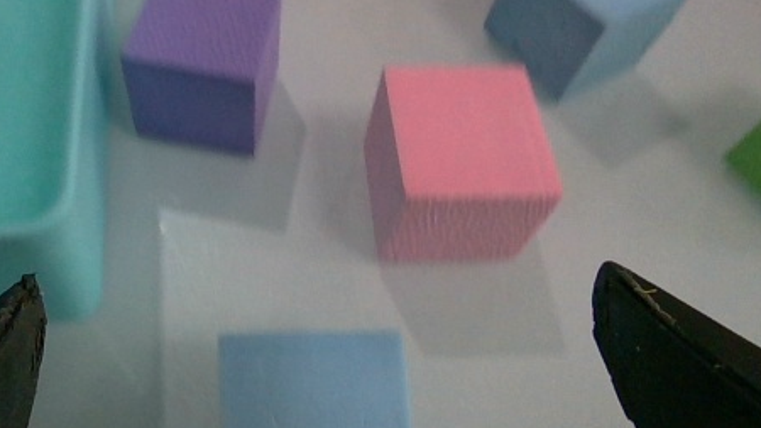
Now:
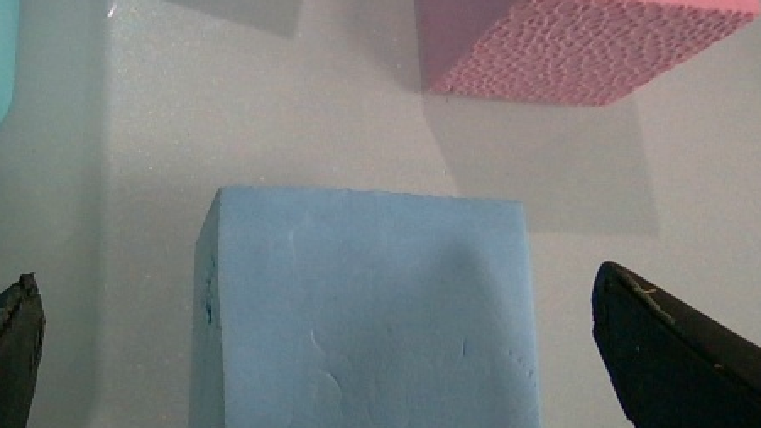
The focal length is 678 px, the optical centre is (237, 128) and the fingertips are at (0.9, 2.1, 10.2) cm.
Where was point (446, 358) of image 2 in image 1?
out of view
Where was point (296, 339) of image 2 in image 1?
[264, 421]
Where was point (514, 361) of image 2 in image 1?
out of view
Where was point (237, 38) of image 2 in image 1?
[247, 236]
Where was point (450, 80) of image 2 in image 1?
[392, 254]
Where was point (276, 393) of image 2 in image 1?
out of view
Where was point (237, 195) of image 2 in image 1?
[228, 342]
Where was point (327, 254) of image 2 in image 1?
[280, 372]
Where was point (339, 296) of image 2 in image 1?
[288, 396]
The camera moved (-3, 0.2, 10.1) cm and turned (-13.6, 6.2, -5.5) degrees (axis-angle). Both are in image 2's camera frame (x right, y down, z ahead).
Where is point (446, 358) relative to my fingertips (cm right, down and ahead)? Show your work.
Match in image 1: out of view, so can't triangulate
Depth ≈ 11.4 cm
Right of the camera = (x - centre x) * depth / focal length = (446 - 237) * 11.4 / 678 = 3.5 cm
Down from the camera = (y - centre y) * depth / focal length = (358 - 128) * 11.4 / 678 = 3.9 cm
From the fingertips = (right, down, depth) - fingertips = (3.5, 3.9, 11.4) - (0.9, 2.1, 10.2) = (2.6, 1.8, 1.2) cm
If I closed now, would that point be between the fingertips? no
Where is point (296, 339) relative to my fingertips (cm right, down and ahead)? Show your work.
Match in image 1: (264, 421)
Lens distortion: small
Corrected for the turn = (264, 421) rotated by (13.6, -6.2, 5.5) degrees = (172, 243)
Parallax in x = 172 - 296 = -124 px
Pixels from centre = 172 - 237 = -65 px
Depth = (focal length * move right - pixels from centre * move ahead) / parallax = (678 * (-3) - (-65) * 10.1) / (-124) = (-2034 - (-656.5)) / (-124) = -1377.5 / (-124) = 11.1 cm
Right of the camera = (x - centre x) * depth / focal length = (296 - 237) * 11.1 / 678 = 1.0 cm
Down from the camera = (y - centre y) * depth / focal length = (339 - 128) * 11.1 / 678 = 3.5 cm
From the fingertips = (right, down, depth) - fingertips = (1.0, 3.5, 11.1) - (0.9, 2.1, 10.2) = (0.1, 1.4, 0.9) cm
If I closed now, would that point be between the fingertips? maybe
